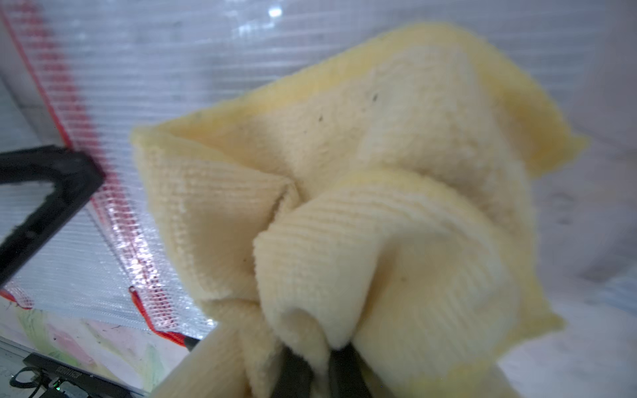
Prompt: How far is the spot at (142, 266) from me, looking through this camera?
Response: Approximately 13.2 centimeters

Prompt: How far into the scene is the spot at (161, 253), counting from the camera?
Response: Approximately 12.2 centimeters

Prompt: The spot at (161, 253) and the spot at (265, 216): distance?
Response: Approximately 9.0 centimeters

